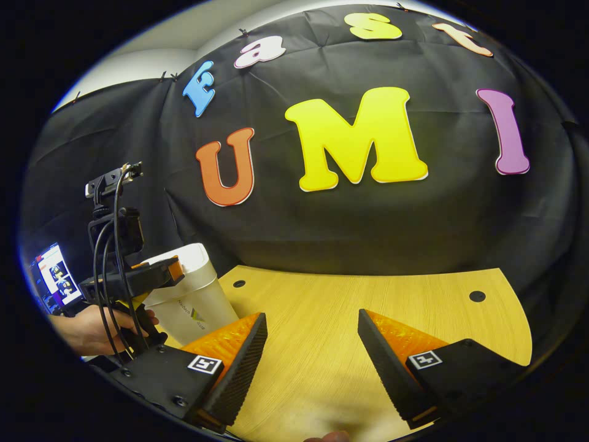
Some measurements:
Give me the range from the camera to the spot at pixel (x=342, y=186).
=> Approximately 52.0 cm
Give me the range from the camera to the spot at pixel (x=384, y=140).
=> Approximately 42.7 cm
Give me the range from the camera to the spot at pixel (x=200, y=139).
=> Approximately 69.1 cm
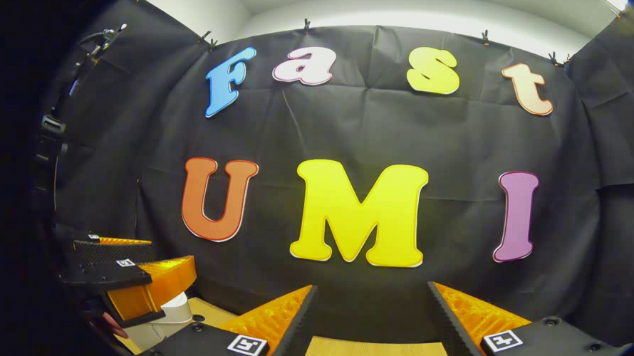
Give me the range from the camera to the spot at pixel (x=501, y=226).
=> Approximately 46.7 cm
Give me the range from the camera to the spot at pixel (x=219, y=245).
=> Approximately 65.6 cm
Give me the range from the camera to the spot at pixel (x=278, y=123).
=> Approximately 72.0 cm
